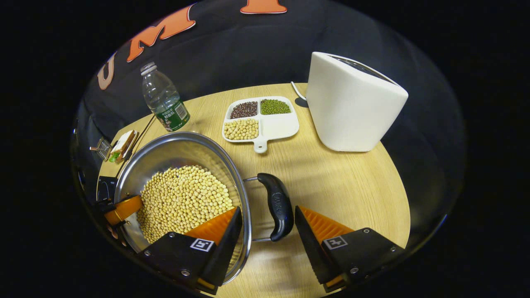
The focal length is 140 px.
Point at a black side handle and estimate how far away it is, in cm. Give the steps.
Position in the image: (280, 208)
Endpoints: (268, 207), (290, 202)
Apparent span = sqrt((290 - 268)^2 + (207 - 202)^2) = 23 px
Actual span ≈ 2.2 cm
Distance = focal length * actual span / apparent span = 140 * 2.2 / 23 = 13.4 cm
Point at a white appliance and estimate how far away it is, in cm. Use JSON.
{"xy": [356, 98], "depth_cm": 11.7}
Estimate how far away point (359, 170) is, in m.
0.192
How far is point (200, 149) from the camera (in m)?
0.179
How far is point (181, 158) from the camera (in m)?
0.206
